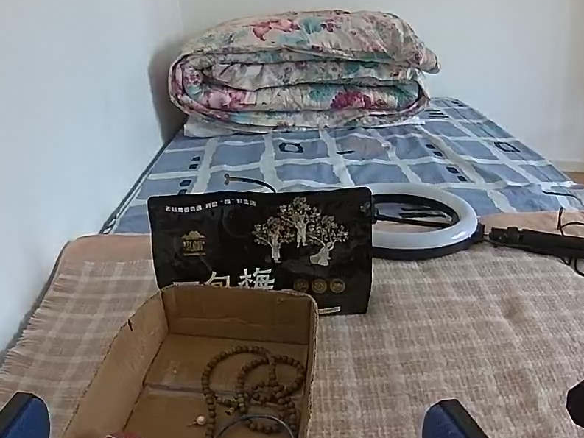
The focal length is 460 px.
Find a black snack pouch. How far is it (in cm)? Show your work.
Location: (309, 243)
Edges: (153, 258), (371, 249)
Span in the image = √((371 - 153)² + (258 - 249)²) = 218 px
Actual span ≈ 23.5 cm
Distance from the camera = focal length · actual span / span in the image = 460 · 23.5 / 218 = 49.6 cm
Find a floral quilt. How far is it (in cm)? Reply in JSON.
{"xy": [330, 67], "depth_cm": 111.7}
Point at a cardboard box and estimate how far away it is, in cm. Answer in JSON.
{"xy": [146, 386], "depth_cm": 43.0}
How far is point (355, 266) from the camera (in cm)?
46.9
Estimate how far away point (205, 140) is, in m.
1.224
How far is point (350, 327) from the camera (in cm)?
48.6
